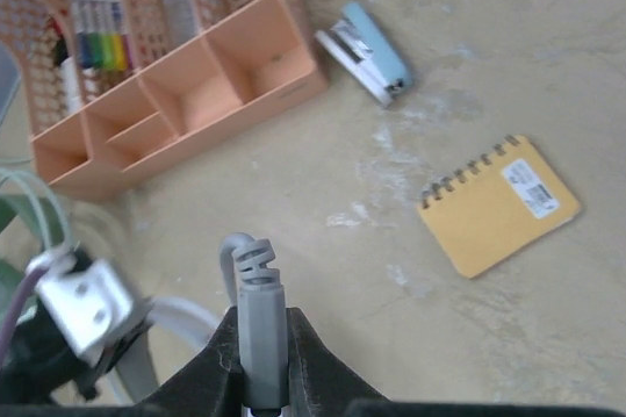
From the camera's perspective, is 'to the right of the blue-and-white stapler' a wrong description of where the yellow spiral notebook is?
no
Does the blue-and-white stapler sit sideways between the yellow spiral notebook and the image's right edge?
no
